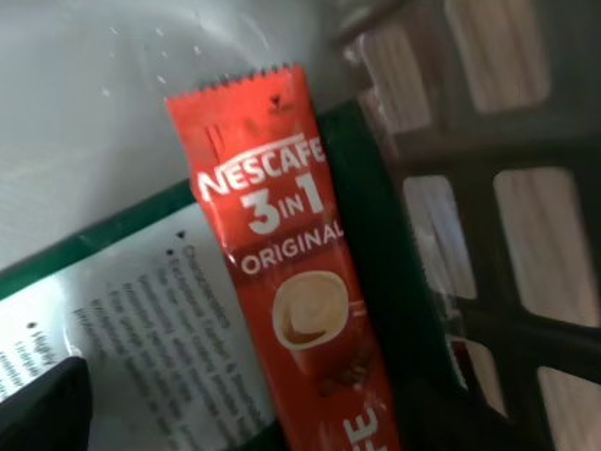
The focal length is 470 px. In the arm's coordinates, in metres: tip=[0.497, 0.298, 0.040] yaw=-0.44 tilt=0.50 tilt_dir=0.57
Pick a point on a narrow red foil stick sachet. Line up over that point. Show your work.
Narrow red foil stick sachet: pixel (244, 119)
Spot straight below the gripper: (228, 374)
Offset right in the picture ~ 0.002 m
Offset up in the picture ~ 0.054 m
Picture right, in the arm's axes = (cos(yaw), sin(yaw)) = (cos(-0.44), sin(-0.44)) = (0.905, -0.426)
Picture up, in the arm's axes = (-sin(yaw), cos(yaw)) = (0.426, 0.905)
Move = offset right * picture right + offset up * picture up = 0.002 * (0.905, -0.426) + 0.054 * (0.426, 0.905) = (0.025, 0.048) m
Target = tip + move = (0.497, 0.298) + (0.025, 0.048) = (0.522, 0.346) m
Distance to move = sqrt(0.025**2 + 0.048**2) = 0.054 m
Lined up already (within 0.02 m)? 0.054 >= 0.02, so no
